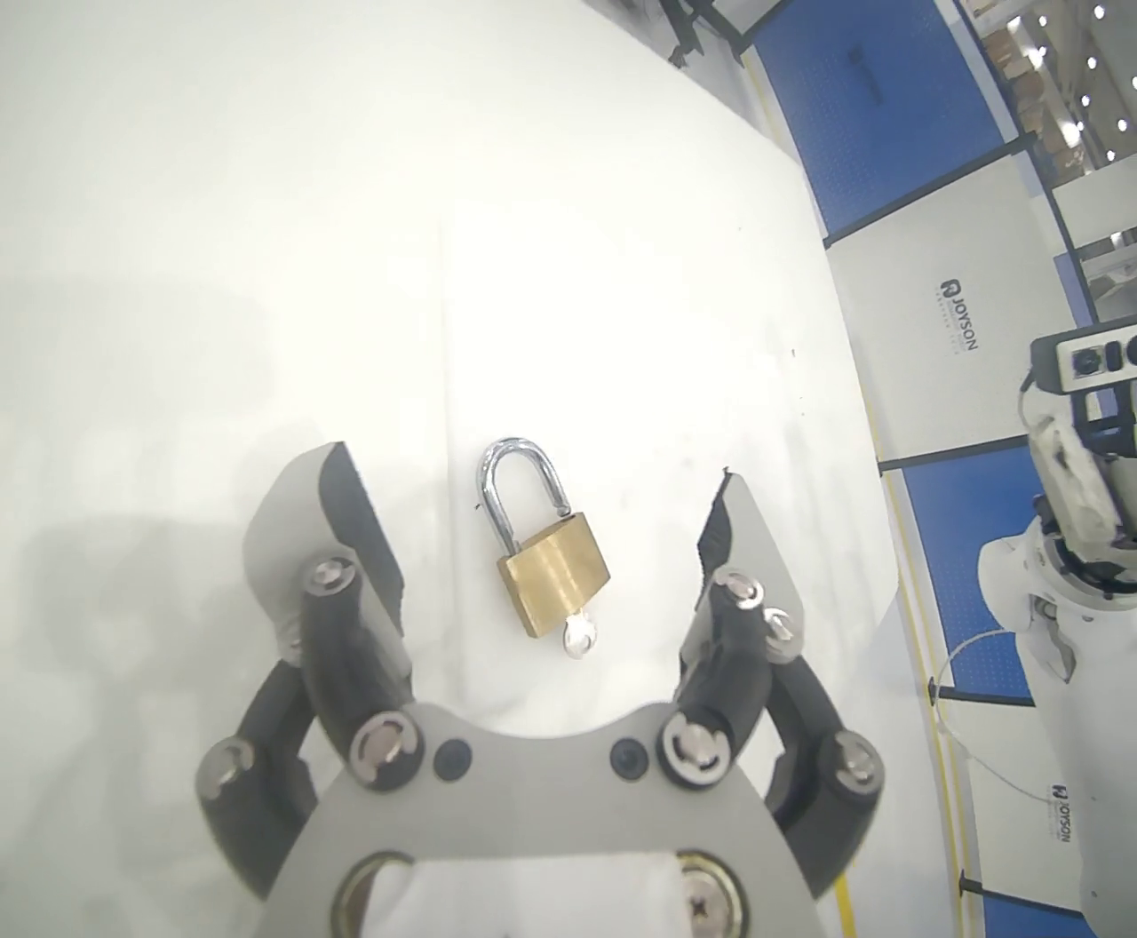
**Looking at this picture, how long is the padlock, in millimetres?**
96

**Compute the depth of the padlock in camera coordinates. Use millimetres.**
171

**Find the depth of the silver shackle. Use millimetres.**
181

